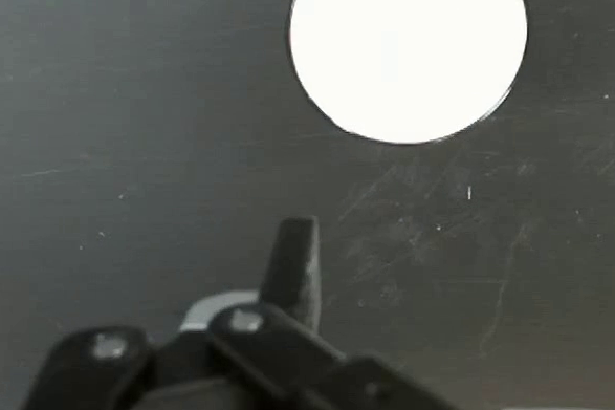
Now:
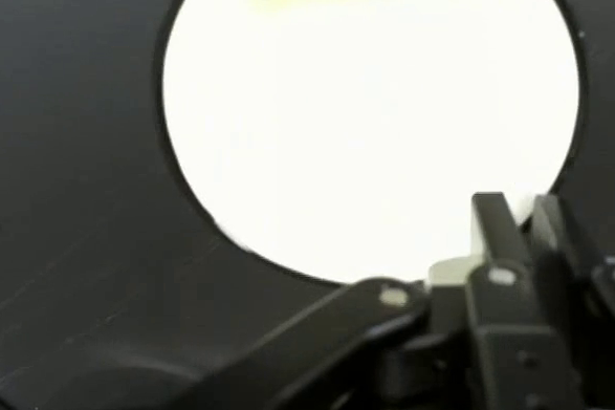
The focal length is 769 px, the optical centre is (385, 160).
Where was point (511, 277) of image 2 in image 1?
on the gripper
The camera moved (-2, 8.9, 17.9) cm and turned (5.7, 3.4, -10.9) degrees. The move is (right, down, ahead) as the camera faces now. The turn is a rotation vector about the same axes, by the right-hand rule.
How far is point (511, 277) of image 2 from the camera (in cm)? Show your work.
Match in image 1: it moves with the camera, so can't triangulate
Depth ≈ 12.8 cm
